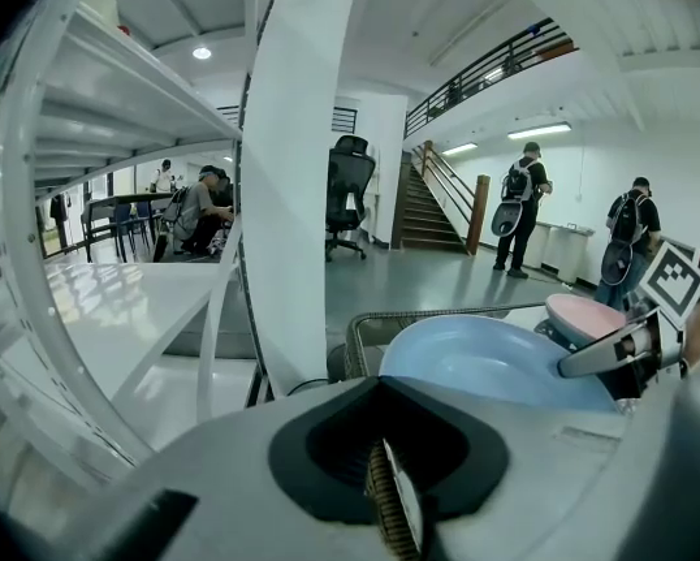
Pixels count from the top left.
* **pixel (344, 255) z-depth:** 204.8 centimeters.
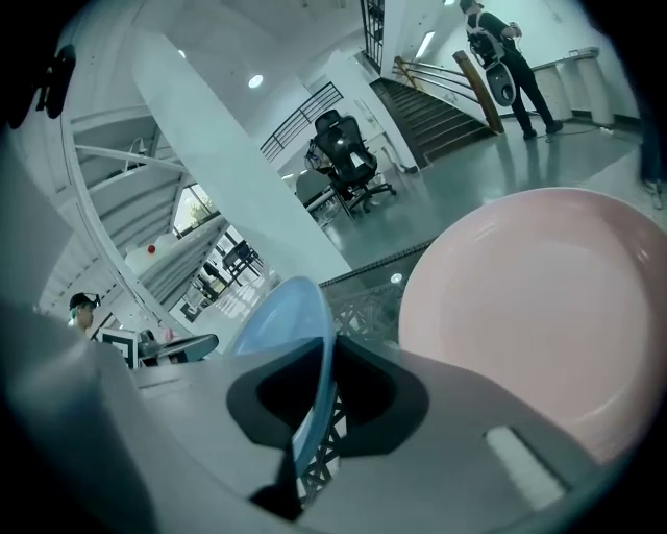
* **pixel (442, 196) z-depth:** 100.6 centimeters.
